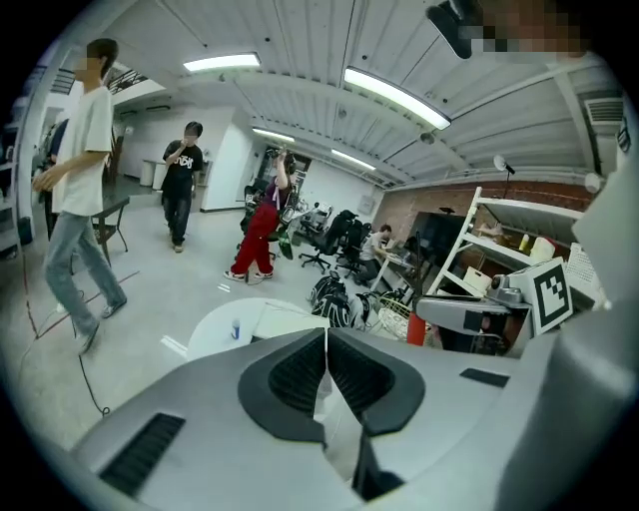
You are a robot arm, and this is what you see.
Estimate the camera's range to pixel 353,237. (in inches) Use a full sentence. Pixel 353,237 is at a depth of 119.2 in.
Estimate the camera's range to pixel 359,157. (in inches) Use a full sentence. Pixel 359,157 is at a depth of 134.4 in.
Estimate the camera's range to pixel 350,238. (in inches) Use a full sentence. Pixel 350,238 is at a depth of 118.8 in.
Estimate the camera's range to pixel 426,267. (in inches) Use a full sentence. Pixel 426,267 is at a depth of 76.8 in.
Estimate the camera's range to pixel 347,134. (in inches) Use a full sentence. Pixel 347,134 is at a depth of 108.7 in.
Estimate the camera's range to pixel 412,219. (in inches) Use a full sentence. Pixel 412,219 is at a depth of 122.1 in.
